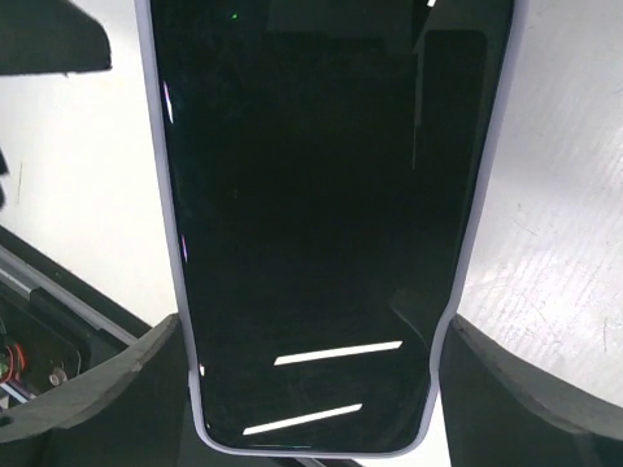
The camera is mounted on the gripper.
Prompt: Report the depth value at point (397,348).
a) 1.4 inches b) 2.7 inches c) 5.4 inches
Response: c) 5.4 inches

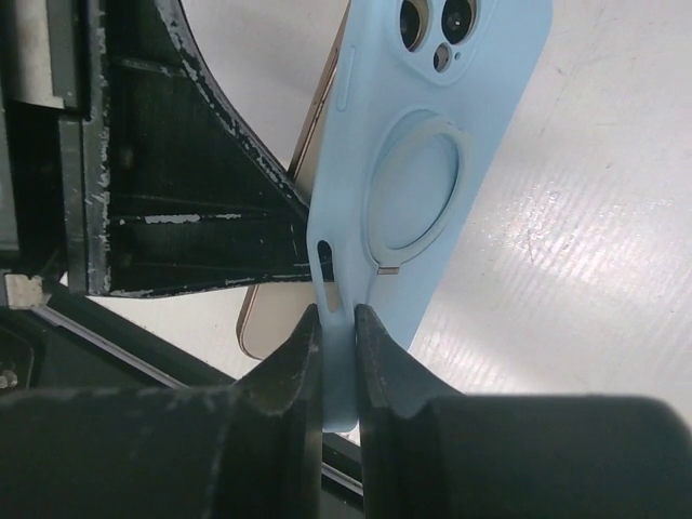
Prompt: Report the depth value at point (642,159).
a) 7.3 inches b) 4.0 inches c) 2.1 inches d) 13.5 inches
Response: a) 7.3 inches

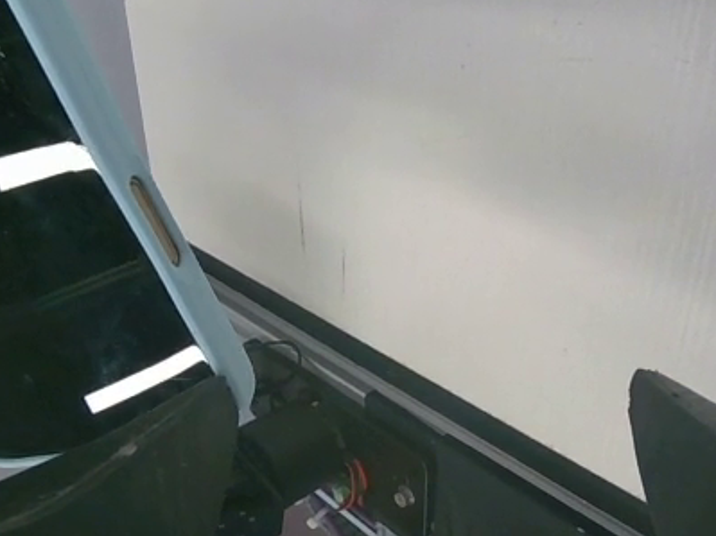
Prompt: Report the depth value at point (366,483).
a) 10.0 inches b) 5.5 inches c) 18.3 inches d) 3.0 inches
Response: c) 18.3 inches

